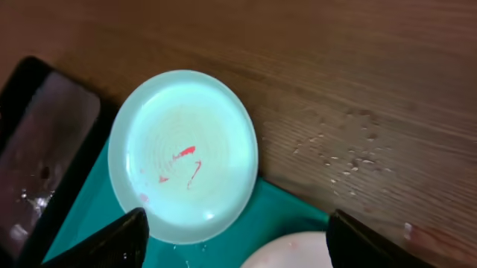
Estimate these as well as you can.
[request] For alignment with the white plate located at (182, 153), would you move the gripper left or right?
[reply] left
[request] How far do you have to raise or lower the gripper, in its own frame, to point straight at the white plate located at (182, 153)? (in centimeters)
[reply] down 6.6
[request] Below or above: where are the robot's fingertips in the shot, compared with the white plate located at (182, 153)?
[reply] below
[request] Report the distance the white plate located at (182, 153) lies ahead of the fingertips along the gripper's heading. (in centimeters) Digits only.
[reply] 17.1
